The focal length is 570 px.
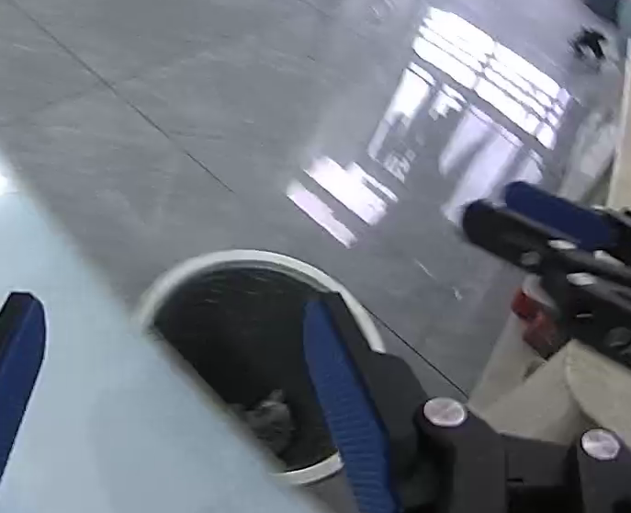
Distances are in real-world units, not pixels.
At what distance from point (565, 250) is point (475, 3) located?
233.4cm

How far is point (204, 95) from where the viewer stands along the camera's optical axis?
3.802ft

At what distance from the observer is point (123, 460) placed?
0.228 metres

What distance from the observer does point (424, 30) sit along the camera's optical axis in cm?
178.0

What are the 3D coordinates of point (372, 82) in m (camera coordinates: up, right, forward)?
(0.443, 0.159, 1.423)

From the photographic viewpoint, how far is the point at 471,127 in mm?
1454

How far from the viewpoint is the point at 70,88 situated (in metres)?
1.027

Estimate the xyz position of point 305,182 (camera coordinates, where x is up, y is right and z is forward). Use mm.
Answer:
(142, -19, 1089)

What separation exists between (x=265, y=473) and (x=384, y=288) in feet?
2.478

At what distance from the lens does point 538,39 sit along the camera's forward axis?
217.6 cm

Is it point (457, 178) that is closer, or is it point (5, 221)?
point (5, 221)

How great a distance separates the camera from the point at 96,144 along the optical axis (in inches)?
37.73

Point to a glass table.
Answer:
(39, 269)

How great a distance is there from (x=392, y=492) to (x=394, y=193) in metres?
1.109

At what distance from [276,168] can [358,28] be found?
2.520 ft

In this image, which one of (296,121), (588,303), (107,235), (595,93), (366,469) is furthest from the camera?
(595,93)

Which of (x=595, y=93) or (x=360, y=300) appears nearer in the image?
(x=360, y=300)

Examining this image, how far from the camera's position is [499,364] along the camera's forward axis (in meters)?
0.786
